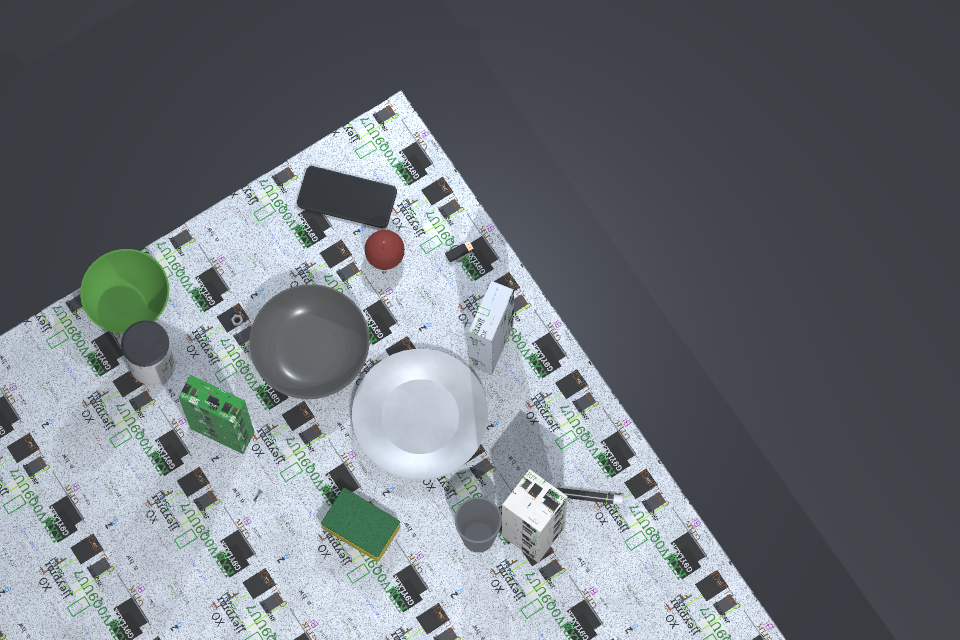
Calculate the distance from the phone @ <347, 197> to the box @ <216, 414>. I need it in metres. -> Somewhere around 0.48m.
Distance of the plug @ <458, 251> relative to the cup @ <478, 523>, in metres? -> I get 0.44m.
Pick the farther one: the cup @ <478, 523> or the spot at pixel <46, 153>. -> That would be the spot at pixel <46, 153>.
